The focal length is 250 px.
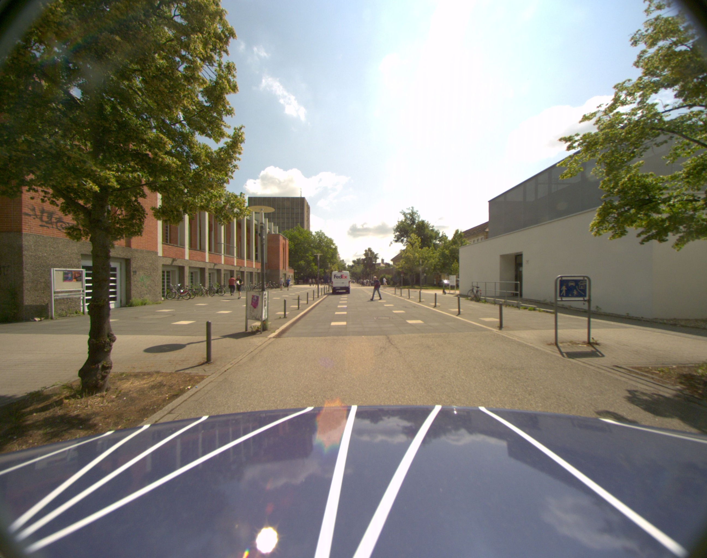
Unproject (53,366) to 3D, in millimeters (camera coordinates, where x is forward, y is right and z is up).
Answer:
(4865, -5917, -1655)

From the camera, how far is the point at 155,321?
9.92 m

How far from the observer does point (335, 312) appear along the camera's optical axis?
12.8 metres

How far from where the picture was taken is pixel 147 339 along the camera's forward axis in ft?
23.0

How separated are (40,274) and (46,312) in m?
1.42

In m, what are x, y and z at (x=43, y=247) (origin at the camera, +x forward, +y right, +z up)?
(9.15, -11.48, 1.26)

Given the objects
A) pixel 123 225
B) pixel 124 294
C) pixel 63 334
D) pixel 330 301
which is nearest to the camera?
pixel 123 225

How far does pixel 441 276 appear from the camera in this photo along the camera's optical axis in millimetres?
57312

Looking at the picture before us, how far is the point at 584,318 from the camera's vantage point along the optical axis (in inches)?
382

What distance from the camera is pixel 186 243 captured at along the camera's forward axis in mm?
20341

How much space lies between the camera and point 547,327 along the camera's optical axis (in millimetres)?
8176

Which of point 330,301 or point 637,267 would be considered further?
point 330,301

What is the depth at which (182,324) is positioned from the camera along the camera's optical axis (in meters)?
9.24

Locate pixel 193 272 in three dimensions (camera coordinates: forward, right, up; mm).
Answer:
(22613, -14729, 864)

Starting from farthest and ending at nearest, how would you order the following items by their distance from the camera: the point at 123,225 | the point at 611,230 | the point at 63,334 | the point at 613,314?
1. the point at 613,314
2. the point at 63,334
3. the point at 611,230
4. the point at 123,225

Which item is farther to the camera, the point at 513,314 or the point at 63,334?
the point at 513,314

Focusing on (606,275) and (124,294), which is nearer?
(606,275)

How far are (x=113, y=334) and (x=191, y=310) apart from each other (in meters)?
5.55

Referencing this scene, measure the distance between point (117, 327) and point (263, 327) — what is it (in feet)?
17.9

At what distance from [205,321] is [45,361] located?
191 inches

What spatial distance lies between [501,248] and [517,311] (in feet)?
22.1

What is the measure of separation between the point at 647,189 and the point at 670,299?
24.4ft

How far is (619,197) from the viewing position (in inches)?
169
